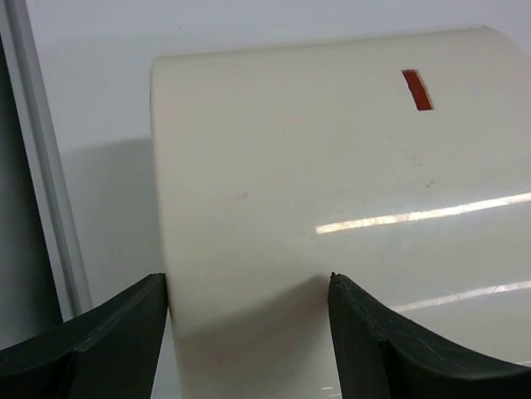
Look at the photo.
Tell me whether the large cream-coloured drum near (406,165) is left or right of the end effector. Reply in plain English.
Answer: The answer is right.
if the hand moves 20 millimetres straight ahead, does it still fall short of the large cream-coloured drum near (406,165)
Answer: Yes
